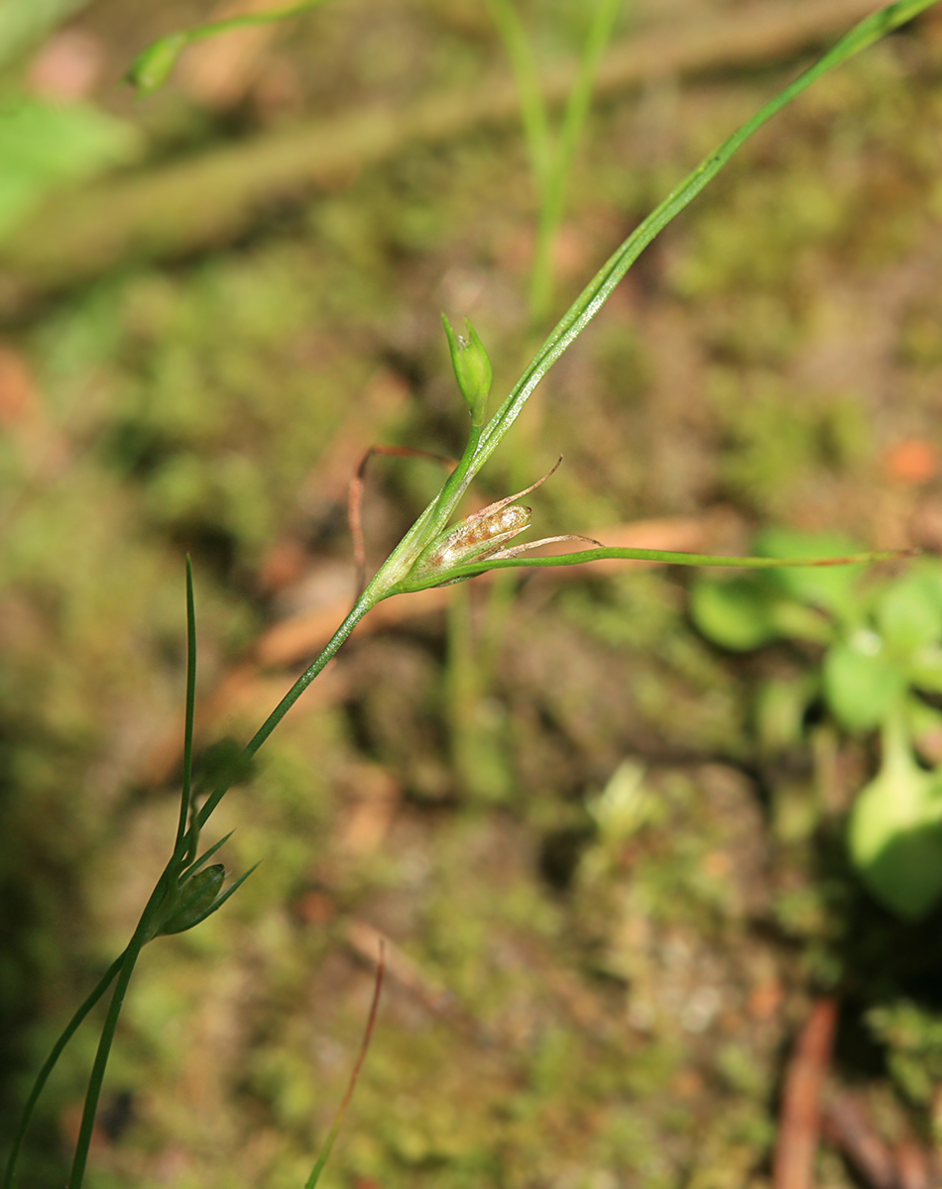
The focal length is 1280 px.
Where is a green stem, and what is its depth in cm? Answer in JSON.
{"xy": [188, 725], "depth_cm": 4.5}
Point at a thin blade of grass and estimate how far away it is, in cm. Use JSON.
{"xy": [674, 560], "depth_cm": 4.3}
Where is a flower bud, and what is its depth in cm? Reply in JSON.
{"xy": [470, 369], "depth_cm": 4.4}
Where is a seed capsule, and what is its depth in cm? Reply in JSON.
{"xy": [478, 536], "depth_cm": 4.5}
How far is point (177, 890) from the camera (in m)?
0.046
